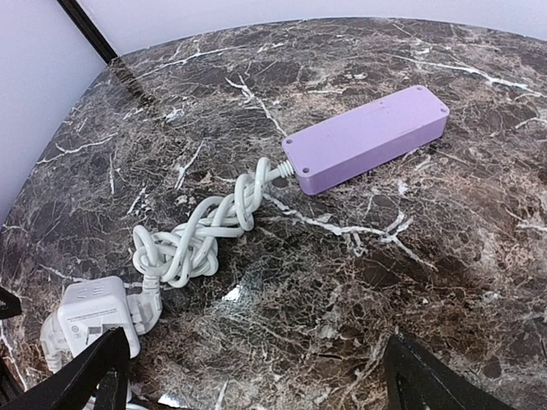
cube pixel	[91, 313]
depth reading for the surface at [344, 120]	24.8 centimetres
